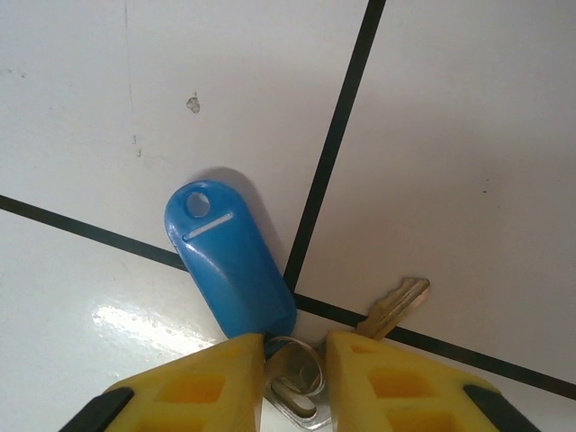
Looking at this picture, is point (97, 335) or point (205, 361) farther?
point (97, 335)

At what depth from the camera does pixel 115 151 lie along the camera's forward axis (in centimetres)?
9.5

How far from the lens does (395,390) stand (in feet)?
0.236

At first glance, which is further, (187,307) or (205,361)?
(187,307)

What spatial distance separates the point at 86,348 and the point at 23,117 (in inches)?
2.66

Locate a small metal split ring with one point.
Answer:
[295,367]

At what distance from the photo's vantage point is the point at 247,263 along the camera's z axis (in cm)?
9.1

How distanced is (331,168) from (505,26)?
0.168 feet

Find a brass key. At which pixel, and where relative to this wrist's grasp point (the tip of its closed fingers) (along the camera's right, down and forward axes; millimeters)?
[394,309], offset (25, -11, -2)

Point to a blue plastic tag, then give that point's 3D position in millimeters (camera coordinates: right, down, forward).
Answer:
[229,261], at (-15, 11, 91)

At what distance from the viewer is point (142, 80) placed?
92 mm

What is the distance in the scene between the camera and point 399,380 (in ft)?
0.232

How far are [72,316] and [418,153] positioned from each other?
0.347ft

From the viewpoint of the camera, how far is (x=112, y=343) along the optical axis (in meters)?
0.102

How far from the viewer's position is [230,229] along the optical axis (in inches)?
3.57

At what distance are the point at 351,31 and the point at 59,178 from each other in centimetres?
8.7

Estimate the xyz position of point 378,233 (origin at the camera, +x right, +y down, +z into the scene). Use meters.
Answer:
(0.023, 0.003, 0.090)

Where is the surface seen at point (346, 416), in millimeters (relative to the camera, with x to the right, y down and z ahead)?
(11, 38, 69)

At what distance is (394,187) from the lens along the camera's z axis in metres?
0.088
